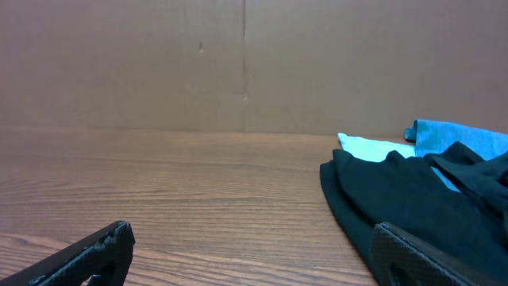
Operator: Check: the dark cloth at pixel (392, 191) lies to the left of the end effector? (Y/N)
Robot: N.
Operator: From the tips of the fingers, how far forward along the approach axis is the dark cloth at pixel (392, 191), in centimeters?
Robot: 23.7 centimeters.
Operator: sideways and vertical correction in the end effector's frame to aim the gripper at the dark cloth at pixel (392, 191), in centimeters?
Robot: 20.2 centimeters to the right, 14.7 centimeters down.
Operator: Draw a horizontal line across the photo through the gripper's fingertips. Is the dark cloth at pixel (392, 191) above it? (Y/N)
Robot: Y.
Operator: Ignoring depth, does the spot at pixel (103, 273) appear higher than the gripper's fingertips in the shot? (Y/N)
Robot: N.
